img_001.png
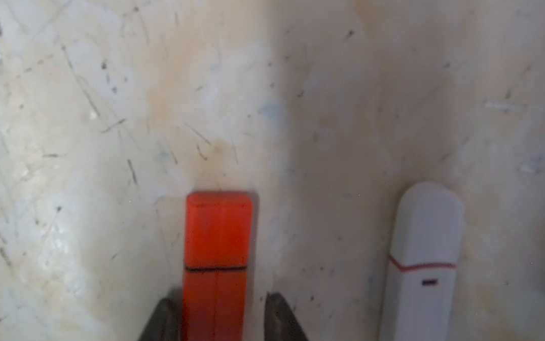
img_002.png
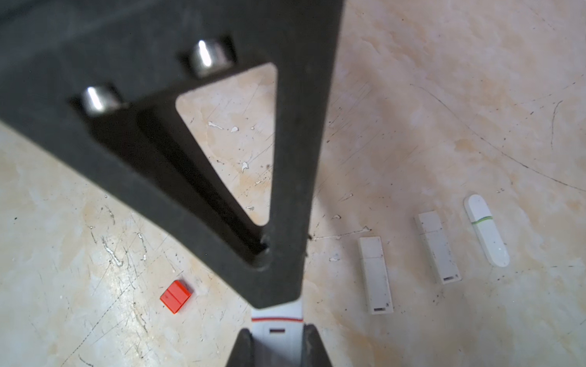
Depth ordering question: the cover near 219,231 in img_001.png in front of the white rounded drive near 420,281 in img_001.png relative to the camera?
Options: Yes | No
Yes
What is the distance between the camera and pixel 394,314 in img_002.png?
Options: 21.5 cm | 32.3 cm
21.5 cm
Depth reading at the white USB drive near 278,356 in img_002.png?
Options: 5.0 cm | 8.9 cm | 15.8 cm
8.9 cm
